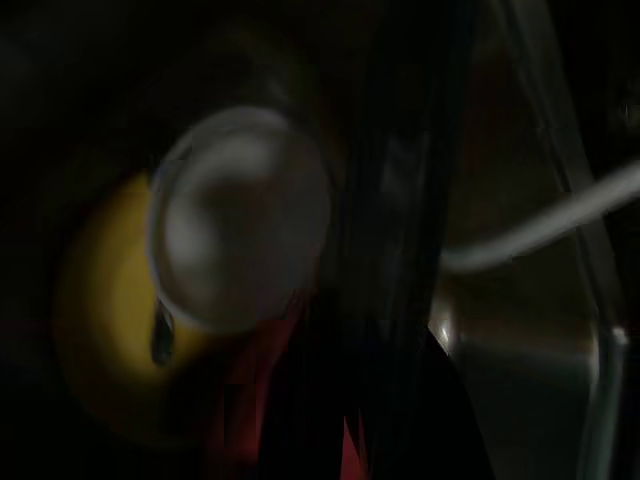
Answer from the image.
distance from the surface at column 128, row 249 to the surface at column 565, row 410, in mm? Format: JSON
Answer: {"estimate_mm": 421}
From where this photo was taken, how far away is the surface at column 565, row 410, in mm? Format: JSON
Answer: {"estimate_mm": 394}
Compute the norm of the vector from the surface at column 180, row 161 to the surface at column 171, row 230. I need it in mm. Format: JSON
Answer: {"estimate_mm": 49}
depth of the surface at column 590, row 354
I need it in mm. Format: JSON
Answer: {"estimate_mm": 388}
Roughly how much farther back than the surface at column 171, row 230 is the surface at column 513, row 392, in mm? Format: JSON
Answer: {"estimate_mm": 133}
